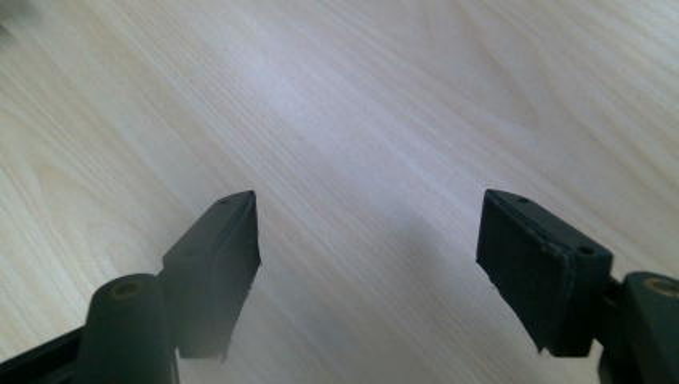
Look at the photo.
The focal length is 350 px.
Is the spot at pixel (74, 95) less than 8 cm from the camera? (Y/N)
N
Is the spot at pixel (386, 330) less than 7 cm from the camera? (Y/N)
N
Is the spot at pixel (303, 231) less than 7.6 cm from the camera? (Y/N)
N
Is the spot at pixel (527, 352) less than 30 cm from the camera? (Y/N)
Y
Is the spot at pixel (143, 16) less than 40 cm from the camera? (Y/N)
Y
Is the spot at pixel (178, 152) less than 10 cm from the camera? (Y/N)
N
